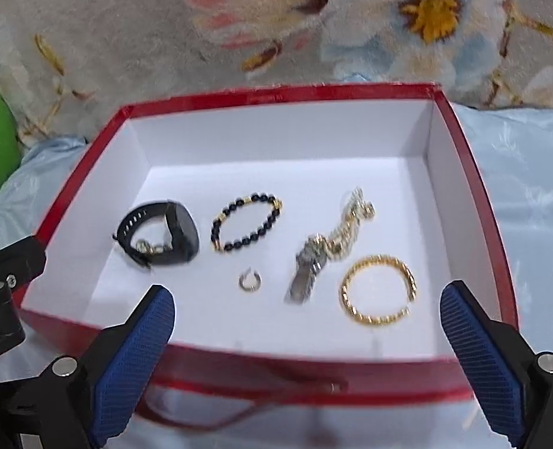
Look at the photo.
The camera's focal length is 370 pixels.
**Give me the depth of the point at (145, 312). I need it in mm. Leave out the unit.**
98

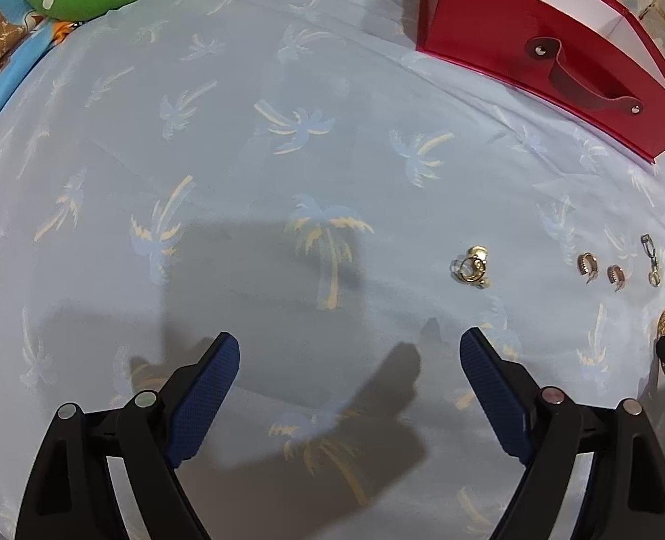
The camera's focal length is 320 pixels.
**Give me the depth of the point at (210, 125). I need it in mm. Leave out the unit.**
169

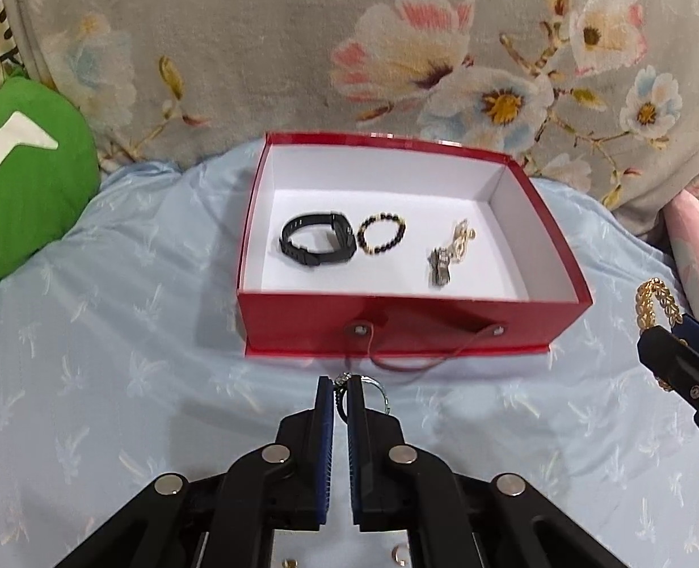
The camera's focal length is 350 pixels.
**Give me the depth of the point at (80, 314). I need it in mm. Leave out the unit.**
297

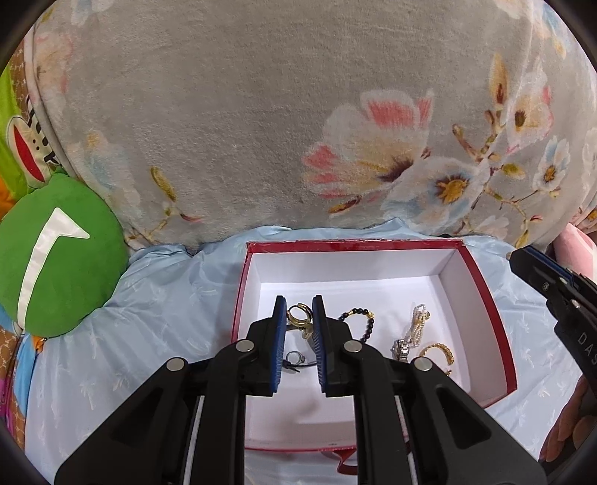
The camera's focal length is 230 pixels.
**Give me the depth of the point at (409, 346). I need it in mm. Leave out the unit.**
271

